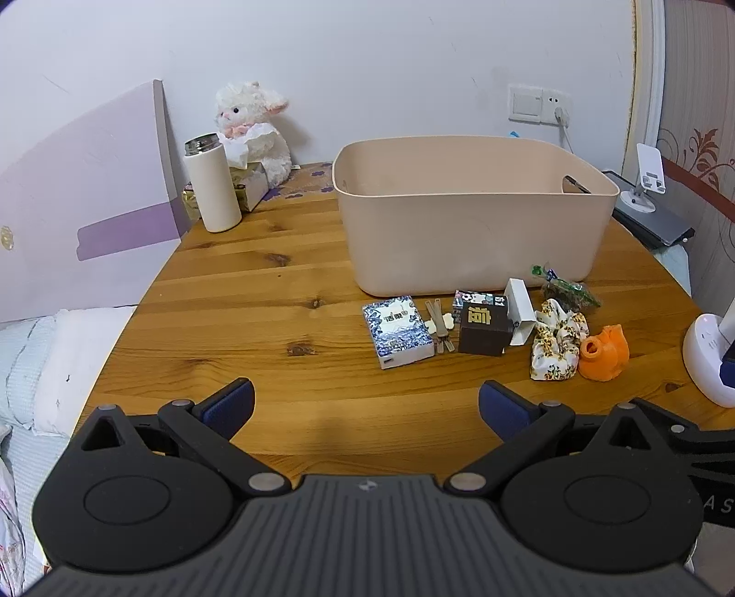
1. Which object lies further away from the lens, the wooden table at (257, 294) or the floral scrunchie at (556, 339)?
Looks like the wooden table.
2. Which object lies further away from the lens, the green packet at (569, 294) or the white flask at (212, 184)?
Looks like the white flask.
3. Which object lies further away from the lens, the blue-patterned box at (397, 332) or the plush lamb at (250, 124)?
Looks like the plush lamb.
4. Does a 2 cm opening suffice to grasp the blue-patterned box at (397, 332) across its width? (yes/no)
no
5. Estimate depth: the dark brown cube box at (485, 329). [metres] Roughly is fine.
I'd say 0.28 m.
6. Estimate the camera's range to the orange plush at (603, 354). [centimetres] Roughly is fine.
It's 25 cm away.
